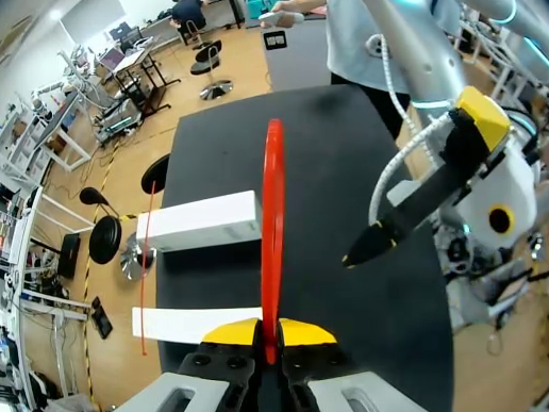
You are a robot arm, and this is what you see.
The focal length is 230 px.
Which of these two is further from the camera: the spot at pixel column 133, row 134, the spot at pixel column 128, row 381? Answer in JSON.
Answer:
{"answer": "spot at pixel column 133, row 134"}
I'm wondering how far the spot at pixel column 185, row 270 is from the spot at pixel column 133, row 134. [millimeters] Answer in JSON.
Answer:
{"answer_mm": 2390}
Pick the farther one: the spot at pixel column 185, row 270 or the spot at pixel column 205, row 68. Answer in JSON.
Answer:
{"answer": "spot at pixel column 205, row 68"}
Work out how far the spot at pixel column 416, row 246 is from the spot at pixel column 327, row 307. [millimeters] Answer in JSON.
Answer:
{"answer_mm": 247}
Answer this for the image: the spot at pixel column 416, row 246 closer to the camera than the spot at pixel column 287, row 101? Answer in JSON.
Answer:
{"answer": true}
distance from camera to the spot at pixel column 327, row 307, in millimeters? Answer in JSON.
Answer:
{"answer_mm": 416}
